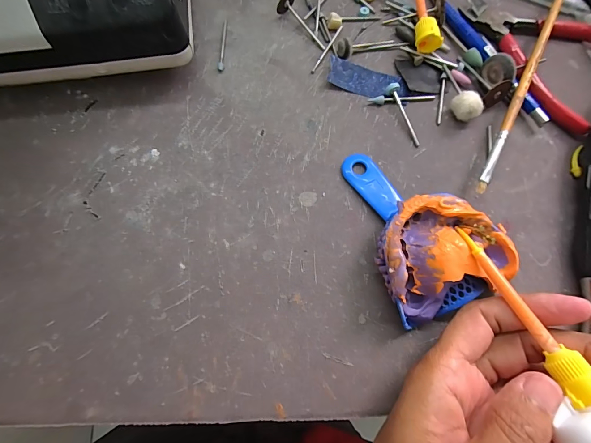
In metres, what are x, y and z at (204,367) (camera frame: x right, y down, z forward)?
(-0.050, 0.080, 0.174)

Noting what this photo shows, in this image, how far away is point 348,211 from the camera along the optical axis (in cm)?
20.0

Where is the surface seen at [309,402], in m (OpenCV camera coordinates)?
(0.007, 0.098, 0.170)

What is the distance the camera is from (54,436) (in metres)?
0.658

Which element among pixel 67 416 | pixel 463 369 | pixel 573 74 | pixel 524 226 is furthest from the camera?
pixel 573 74

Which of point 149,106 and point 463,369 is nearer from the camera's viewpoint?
point 463,369

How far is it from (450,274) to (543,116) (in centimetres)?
13.7

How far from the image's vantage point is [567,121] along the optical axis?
8.40 inches

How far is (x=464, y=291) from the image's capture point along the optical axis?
173 millimetres

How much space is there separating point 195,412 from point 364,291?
11.3 centimetres

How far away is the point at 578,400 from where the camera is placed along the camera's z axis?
0.126 metres

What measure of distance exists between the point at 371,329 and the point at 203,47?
224 millimetres

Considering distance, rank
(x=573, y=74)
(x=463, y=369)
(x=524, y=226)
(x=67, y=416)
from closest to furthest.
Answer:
(x=463, y=369) → (x=67, y=416) → (x=524, y=226) → (x=573, y=74)

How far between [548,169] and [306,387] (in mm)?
208

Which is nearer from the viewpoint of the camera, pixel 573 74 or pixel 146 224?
pixel 146 224

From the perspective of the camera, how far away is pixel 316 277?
188mm

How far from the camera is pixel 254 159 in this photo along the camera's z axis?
0.682 feet

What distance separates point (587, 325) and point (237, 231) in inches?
8.17

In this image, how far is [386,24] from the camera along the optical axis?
0.239m

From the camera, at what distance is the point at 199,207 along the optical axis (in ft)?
0.651

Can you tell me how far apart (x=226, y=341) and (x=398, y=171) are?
150mm

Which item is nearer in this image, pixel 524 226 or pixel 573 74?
pixel 524 226

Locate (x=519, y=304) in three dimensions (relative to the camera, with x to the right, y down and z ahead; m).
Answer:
(0.104, 0.039, 0.147)
